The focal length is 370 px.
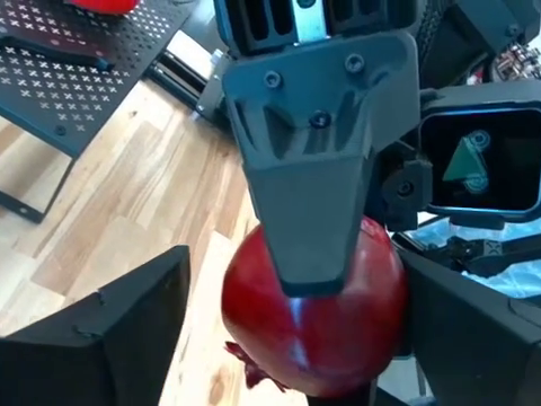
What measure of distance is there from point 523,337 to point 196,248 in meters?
0.46

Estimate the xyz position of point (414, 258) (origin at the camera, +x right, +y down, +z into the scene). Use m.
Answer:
(0.038, 0.015, 0.097)

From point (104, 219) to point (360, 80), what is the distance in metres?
0.40

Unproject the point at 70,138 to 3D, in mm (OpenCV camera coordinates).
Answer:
(-167, -54, 297)

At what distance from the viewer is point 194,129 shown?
610 mm

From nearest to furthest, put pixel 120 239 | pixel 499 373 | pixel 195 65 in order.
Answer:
pixel 499 373 < pixel 120 239 < pixel 195 65

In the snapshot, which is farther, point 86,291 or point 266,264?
point 86,291

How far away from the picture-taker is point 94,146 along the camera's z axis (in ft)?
1.53

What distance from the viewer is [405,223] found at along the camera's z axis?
0.522ft

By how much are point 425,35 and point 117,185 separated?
39.6cm

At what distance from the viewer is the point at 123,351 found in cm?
6.5

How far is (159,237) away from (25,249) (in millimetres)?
151

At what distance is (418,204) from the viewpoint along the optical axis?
0.505ft

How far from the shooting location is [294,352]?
3.30 inches

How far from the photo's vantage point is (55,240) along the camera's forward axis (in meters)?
0.38

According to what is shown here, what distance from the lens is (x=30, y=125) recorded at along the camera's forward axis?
0.28 metres

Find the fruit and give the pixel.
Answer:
(311,305)

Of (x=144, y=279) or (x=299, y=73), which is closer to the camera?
(x=144, y=279)
